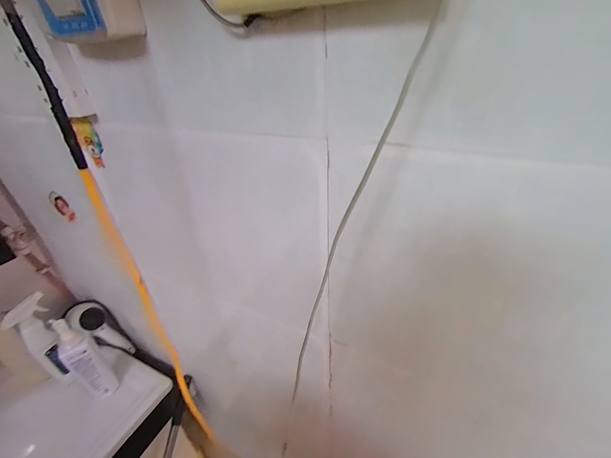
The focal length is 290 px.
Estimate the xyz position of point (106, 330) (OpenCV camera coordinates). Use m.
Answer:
(-0.504, 0.257, 0.738)

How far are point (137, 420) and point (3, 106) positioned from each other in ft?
2.18

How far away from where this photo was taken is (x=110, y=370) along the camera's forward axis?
66.6 centimetres

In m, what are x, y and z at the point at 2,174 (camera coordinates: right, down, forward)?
(-0.527, -0.094, 0.509)

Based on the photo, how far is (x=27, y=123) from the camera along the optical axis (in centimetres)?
44.7

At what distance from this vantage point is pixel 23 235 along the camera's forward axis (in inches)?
25.10

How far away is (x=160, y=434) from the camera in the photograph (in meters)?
0.73

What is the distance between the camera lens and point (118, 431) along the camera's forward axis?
0.61m

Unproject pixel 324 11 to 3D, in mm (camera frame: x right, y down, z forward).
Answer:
(14, -161, 216)

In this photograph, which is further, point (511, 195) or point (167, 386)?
point (167, 386)

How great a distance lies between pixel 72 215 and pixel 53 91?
40.9 cm

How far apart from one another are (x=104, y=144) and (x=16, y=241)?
422 mm

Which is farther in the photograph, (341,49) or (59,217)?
(59,217)

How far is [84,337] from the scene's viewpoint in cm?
61.0

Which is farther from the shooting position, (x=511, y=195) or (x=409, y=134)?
(x=511, y=195)

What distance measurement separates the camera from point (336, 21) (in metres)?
0.22

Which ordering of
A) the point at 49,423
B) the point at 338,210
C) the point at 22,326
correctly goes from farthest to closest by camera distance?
1. the point at 49,423
2. the point at 22,326
3. the point at 338,210

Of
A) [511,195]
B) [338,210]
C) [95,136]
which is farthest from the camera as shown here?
[511,195]

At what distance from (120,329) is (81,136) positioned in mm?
547

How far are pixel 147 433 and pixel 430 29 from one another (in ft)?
2.96

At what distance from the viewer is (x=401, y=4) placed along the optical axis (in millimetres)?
196

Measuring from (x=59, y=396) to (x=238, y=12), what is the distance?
0.87 metres

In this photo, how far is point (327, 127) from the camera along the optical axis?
265mm
